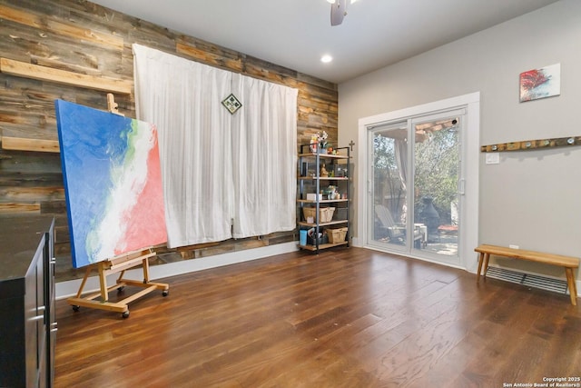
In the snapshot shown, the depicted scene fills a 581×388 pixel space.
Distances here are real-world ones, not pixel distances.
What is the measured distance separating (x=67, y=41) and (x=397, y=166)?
4228mm

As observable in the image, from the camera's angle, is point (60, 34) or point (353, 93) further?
point (353, 93)

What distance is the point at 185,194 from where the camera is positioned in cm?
320

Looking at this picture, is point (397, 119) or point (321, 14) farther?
point (397, 119)

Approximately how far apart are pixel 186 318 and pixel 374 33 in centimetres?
359

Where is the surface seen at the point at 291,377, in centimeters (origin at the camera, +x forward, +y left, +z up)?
(151, -1, -102)

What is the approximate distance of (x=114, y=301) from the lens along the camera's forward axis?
2449 mm

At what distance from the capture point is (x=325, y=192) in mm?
4574

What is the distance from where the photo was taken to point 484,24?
10.1 feet

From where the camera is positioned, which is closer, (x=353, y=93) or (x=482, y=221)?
(x=482, y=221)

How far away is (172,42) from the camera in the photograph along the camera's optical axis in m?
3.19

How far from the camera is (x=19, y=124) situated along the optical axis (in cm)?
237

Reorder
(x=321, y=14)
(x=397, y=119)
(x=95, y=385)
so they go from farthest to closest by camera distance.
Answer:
1. (x=397, y=119)
2. (x=321, y=14)
3. (x=95, y=385)

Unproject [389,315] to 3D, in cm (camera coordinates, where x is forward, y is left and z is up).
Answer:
(221, -81, -99)

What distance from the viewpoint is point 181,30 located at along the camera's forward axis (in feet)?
10.5

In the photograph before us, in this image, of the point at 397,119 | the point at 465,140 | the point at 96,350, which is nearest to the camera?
the point at 96,350

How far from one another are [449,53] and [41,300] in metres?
4.44

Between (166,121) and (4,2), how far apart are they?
152 centimetres

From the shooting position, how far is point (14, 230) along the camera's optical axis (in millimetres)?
1091

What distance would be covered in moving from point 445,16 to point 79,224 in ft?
13.0

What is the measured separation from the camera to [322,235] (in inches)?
175

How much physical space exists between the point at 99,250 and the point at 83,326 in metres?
0.57

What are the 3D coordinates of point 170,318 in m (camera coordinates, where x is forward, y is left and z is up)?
(2.18, 0.97, -1.00)
